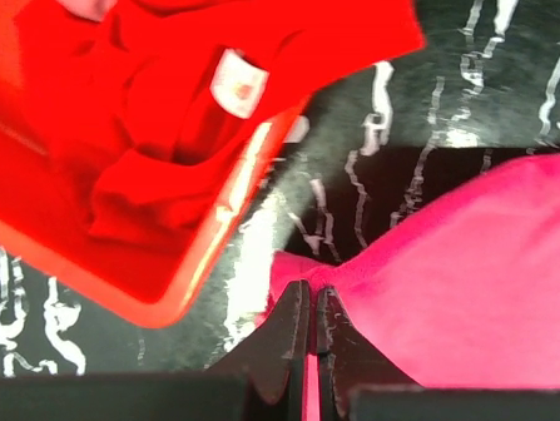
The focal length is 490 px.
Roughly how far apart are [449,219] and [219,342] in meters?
0.167

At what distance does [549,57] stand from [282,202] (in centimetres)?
16.6

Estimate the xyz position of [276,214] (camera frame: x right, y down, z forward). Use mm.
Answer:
(-2, 3, 295)

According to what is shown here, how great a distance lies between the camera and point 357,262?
27.2cm

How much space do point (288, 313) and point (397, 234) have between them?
169 mm

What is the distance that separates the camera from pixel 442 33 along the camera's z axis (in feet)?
0.838

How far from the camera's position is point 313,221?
0.292 metres

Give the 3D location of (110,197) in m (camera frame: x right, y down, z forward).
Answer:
(-0.088, -0.007, 0.263)

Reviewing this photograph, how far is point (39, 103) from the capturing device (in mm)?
282

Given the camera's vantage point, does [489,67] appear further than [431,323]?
No

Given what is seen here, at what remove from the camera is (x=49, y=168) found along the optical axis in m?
0.292

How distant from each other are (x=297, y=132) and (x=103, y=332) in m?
0.189

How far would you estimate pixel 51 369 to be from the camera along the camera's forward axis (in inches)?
13.77

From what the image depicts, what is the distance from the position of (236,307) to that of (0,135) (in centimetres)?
17.0

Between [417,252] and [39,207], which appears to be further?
[417,252]

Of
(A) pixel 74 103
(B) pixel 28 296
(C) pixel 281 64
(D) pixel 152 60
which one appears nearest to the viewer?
(C) pixel 281 64

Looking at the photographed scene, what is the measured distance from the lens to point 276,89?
19.9 centimetres

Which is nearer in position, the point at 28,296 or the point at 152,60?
the point at 152,60

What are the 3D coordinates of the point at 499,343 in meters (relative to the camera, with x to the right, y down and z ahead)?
(0.135, 0.082, 0.287)

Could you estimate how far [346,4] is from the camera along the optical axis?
0.167 meters

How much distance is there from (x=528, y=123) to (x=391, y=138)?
0.075 m

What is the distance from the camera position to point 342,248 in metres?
0.293

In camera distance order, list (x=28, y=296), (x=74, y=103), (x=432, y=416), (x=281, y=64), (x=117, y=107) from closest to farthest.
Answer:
1. (x=432, y=416)
2. (x=281, y=64)
3. (x=117, y=107)
4. (x=74, y=103)
5. (x=28, y=296)
